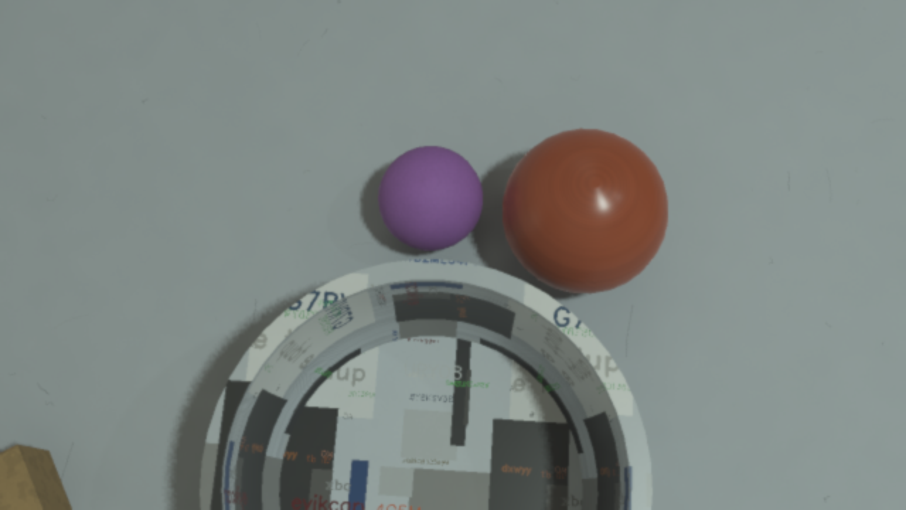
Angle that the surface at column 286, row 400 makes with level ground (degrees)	80
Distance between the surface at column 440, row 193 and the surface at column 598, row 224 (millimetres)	42
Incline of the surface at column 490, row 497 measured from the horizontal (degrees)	0
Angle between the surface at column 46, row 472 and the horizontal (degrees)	90
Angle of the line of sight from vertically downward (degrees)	16
